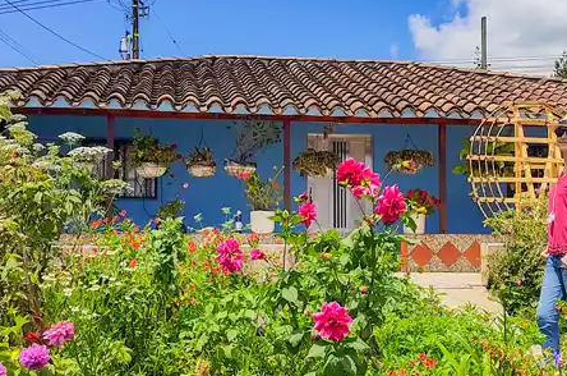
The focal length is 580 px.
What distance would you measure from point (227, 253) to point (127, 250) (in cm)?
146

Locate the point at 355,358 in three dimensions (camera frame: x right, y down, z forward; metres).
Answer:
(0.24, 0.57, 1.96)

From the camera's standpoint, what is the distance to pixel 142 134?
33.2 ft

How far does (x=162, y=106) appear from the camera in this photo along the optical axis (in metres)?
9.03

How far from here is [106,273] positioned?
150 inches

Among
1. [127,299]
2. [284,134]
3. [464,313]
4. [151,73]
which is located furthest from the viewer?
[151,73]

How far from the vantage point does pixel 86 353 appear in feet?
9.66

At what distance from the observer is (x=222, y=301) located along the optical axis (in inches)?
130

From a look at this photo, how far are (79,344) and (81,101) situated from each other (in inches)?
255

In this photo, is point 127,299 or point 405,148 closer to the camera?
point 127,299

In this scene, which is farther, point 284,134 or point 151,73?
point 151,73

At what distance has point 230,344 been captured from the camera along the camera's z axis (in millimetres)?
2886

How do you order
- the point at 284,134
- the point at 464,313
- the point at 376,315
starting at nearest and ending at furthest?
1. the point at 376,315
2. the point at 464,313
3. the point at 284,134

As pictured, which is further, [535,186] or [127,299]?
[535,186]

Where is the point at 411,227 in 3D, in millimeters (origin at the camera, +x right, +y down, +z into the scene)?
(507, 153, 2306)

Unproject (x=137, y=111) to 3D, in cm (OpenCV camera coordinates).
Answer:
(-235, -123, 935)

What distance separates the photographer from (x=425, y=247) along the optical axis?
8222mm

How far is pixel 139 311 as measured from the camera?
3.42 metres

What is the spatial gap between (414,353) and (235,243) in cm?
148

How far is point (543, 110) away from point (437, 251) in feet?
10.0

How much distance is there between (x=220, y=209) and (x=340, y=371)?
876cm

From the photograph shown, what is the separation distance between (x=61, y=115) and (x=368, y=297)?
898 cm

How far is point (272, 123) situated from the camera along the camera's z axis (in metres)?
10.5
